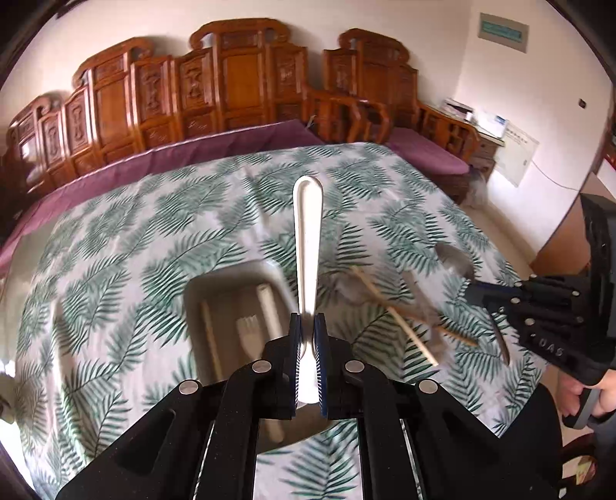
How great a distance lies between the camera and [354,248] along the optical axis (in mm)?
390

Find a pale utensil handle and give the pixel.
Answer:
[307, 246]

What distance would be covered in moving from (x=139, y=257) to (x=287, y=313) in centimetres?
28.2

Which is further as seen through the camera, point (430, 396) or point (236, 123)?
point (236, 123)

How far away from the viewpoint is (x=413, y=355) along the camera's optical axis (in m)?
0.274

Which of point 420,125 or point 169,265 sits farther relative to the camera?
point 420,125

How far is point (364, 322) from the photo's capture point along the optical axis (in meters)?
0.303

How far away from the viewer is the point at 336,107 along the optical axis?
0.812 meters

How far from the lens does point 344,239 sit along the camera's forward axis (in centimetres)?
40.1

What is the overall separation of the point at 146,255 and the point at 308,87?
113.9cm

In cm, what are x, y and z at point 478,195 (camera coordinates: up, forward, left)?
(50.3, 141.2, -130.3)

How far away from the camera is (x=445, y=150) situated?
42.92 inches

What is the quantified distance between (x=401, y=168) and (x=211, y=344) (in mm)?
656

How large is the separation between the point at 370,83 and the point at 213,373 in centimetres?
156.4

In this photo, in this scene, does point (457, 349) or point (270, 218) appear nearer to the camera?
point (457, 349)

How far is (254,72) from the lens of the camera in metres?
0.892

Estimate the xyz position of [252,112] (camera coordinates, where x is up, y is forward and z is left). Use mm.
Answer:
(773, 1023, 284)

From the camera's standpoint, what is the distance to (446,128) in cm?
109.3
